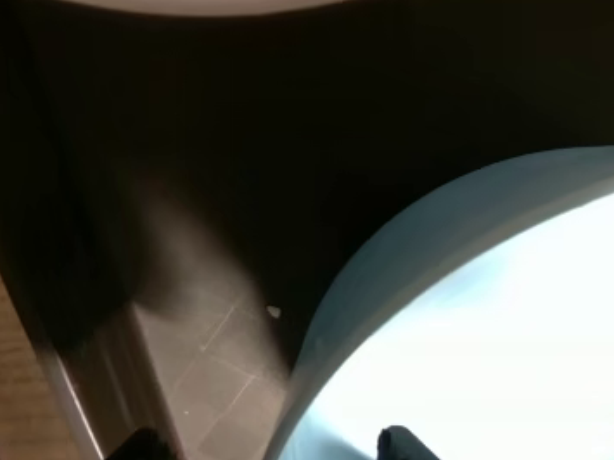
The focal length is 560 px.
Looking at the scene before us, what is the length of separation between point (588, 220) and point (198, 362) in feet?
0.268

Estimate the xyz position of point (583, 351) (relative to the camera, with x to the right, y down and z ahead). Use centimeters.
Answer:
(5.8, 2.6, 12.1)

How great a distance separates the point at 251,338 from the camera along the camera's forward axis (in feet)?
0.382

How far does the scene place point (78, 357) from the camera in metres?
0.110

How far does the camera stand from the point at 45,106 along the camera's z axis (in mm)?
97

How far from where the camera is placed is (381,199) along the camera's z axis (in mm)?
108

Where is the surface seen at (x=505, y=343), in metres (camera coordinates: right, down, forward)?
(0.041, 0.024, 0.119)

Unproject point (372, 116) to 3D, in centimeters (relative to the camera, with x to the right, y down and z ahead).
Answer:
(1.1, -2.0, 10.3)

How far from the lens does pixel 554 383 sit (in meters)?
0.124

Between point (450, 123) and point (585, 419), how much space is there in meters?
0.075

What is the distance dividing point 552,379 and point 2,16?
0.128m

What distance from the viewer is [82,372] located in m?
0.111

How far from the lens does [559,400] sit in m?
0.125

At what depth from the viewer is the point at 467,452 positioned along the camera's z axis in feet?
0.424

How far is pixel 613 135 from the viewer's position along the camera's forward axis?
0.354 feet

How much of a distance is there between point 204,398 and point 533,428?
74 millimetres

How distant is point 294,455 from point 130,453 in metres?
0.040

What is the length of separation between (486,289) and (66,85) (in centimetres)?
8.7
